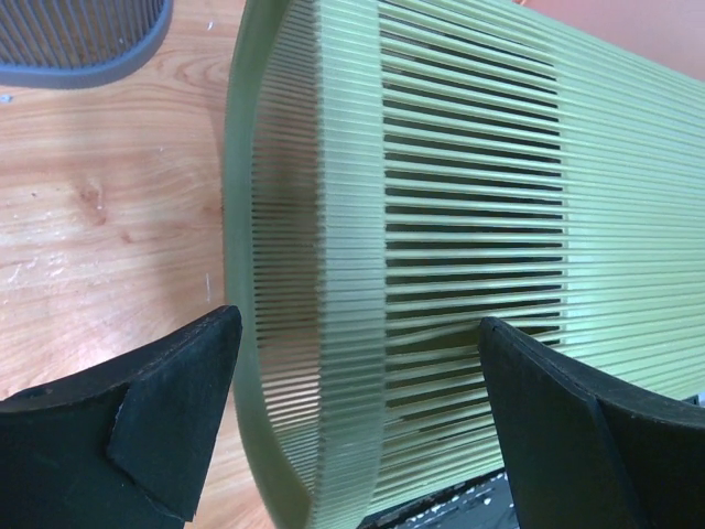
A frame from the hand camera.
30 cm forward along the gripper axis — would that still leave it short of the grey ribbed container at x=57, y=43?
Nope
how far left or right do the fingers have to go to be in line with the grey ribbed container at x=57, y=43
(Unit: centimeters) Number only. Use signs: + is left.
+17.7
